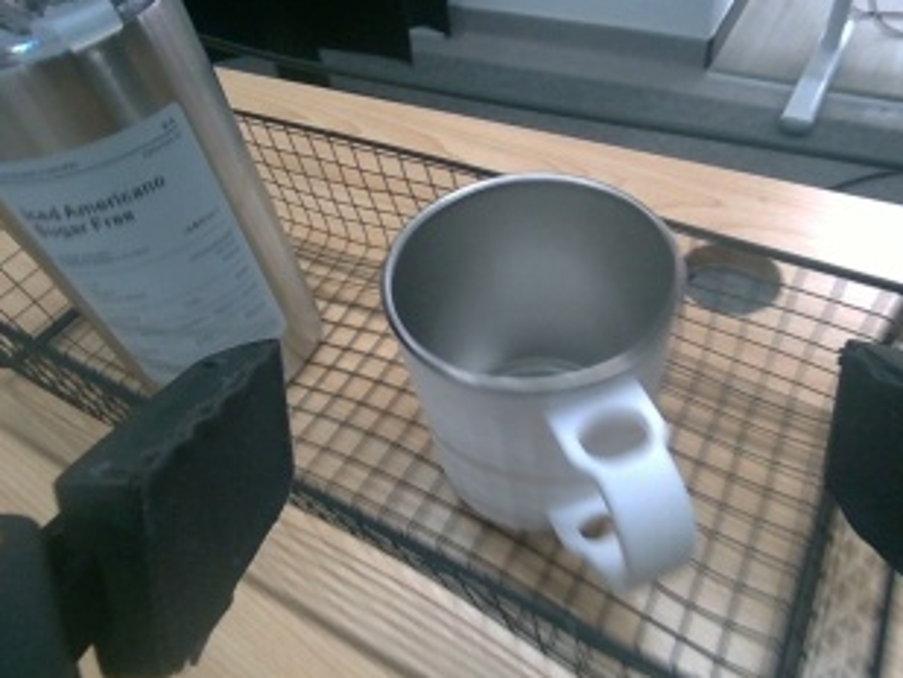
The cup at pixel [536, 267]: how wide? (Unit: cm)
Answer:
6.8cm
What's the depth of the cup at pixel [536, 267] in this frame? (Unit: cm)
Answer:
23.2cm
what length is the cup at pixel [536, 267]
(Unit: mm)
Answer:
116mm
